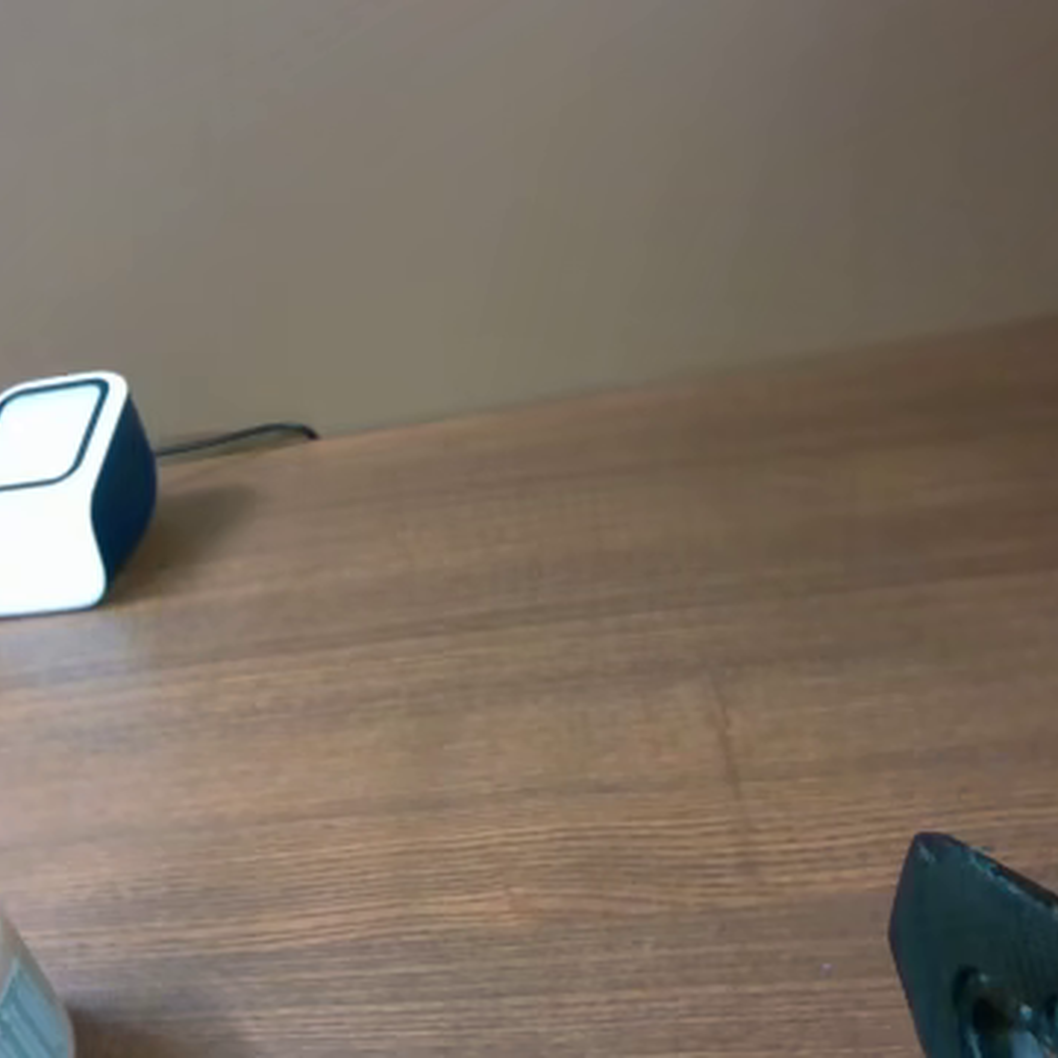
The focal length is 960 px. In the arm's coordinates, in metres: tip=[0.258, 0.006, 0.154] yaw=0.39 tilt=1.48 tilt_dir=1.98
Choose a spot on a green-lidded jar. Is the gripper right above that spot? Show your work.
Green-lidded jar: pixel (10, 1015)
Where the gripper would land: below the picture
Offset right in the picture ≈ -0.125 m
Offset up in the picture ≈ 0.071 m
Picture right, in the arm's axes = (cos(yaw), sin(yaw)) = (cos(0.39), sin(0.39)) = (0.925, 0.380)
Picture up, in the arm's axes = (-sin(yaw), cos(yaw)) = (-0.380, 0.925)
Move = offset right × picture right + offset up × picture up = -0.125 × (0.925, 0.380) + 0.071 × (-0.380, 0.925) = (-0.143, 0.018) m
Target = tip + move = (0.258, 0.006) + (-0.143, 0.018) = (0.115, 0.024) m
Length of the move = √((-0.143)² + 0.018²) = 0.144 m
Lined up (within 0.02 m)? 0.144 ≥ 0.02, so no
